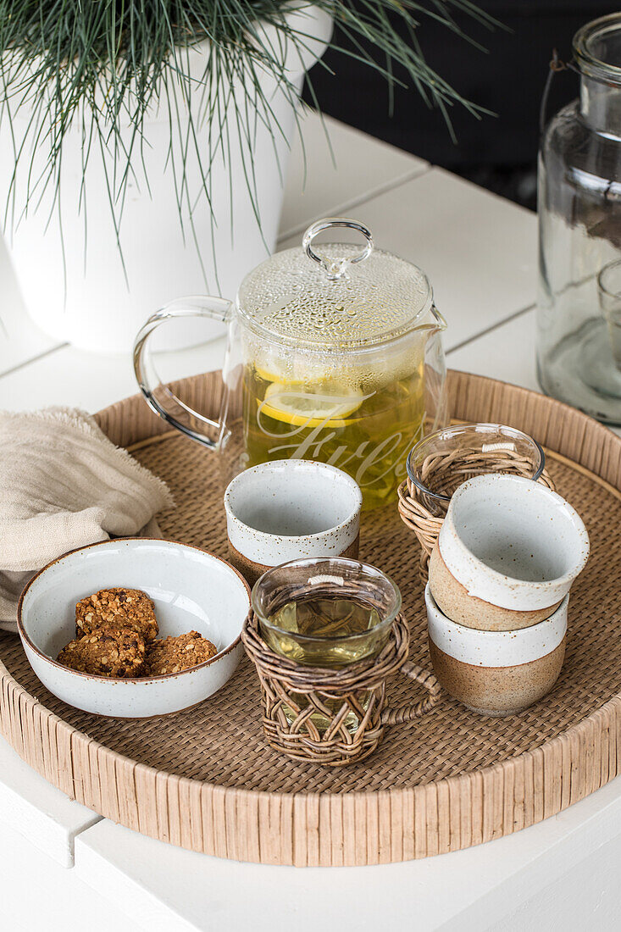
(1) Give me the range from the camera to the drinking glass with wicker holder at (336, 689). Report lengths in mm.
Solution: Depth: 876 mm.
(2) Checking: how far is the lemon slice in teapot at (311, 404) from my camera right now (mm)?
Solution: The camera is 1063 mm from the lemon slice in teapot at (311, 404).
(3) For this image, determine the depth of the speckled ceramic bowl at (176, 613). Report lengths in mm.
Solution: Roughly 1023 mm.
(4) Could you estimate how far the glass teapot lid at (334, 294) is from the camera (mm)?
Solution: That's 1058 mm.
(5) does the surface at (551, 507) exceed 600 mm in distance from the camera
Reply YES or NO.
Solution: YES
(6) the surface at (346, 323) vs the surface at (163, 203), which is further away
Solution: The surface at (163, 203) lies farther out.
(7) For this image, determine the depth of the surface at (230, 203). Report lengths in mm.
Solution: 1247 mm, roughly.
